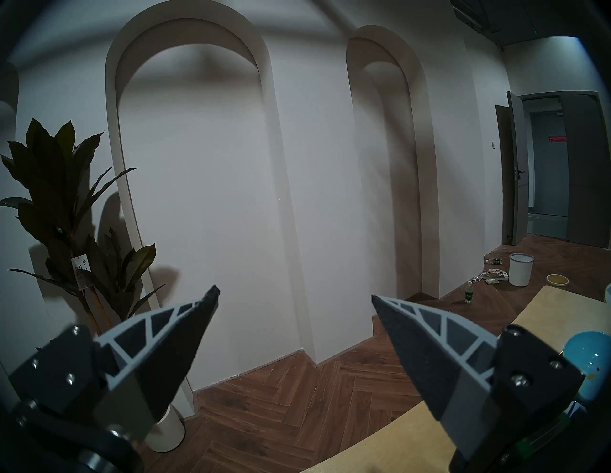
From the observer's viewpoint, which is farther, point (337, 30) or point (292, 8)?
point (337, 30)

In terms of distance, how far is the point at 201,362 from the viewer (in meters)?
1.369

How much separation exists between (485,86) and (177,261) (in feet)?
12.816

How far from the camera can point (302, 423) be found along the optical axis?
109.3cm

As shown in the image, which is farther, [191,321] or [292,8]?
[292,8]

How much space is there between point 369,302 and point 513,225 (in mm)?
2861

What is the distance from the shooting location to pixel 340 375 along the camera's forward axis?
1.387m

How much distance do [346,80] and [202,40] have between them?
0.863 m

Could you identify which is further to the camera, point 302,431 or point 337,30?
point 337,30

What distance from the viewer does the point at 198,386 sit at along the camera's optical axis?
1.377m

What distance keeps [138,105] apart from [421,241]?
2312mm

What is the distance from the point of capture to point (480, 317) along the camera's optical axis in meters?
1.625

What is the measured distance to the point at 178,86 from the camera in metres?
1.117

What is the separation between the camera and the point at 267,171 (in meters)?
1.391

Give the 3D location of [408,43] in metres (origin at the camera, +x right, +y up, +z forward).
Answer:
(0.835, 1.464, 1.518)

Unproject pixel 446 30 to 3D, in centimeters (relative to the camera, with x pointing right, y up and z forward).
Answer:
(138.3, 193.7, 171.7)

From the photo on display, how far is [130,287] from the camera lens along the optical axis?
94.0cm
